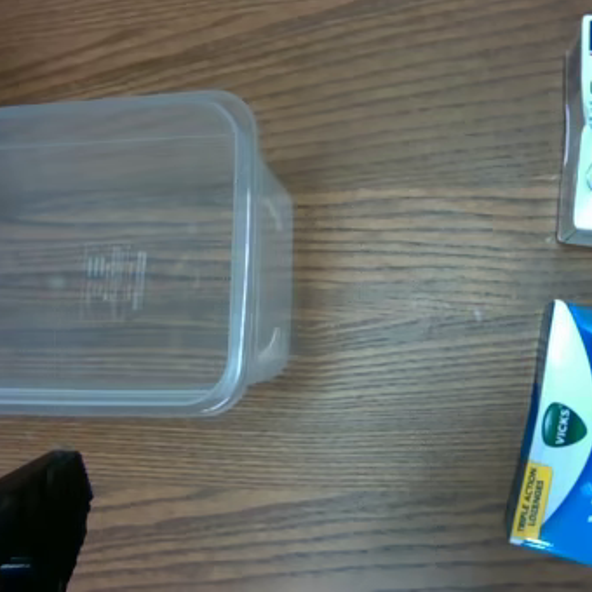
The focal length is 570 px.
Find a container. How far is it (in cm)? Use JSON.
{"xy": [100, 302], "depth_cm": 33.9}
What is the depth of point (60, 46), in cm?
37.2
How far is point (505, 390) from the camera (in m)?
0.289
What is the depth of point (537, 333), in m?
0.291
